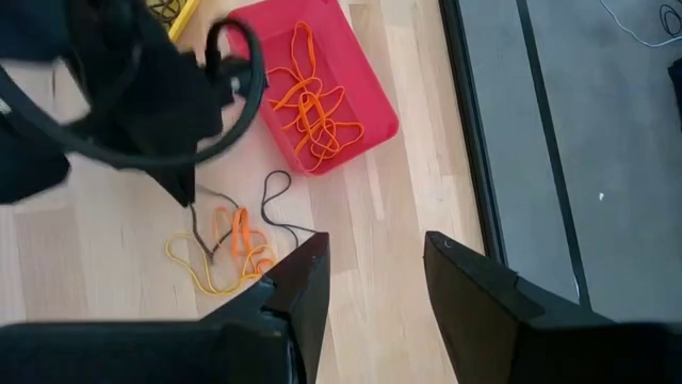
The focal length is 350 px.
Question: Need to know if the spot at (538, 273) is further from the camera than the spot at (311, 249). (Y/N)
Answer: Y.

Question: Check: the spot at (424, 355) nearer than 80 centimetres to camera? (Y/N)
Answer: Y.

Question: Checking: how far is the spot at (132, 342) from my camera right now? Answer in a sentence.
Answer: The spot at (132, 342) lies at roughly 3.5 centimetres from the camera.

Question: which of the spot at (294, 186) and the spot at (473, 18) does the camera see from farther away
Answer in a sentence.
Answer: In terms of distance to the camera, between the spot at (294, 186) and the spot at (473, 18) the larger belongs to the spot at (473, 18).

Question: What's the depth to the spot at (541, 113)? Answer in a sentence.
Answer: Measured from the camera, the spot at (541, 113) is 159.0 centimetres away.

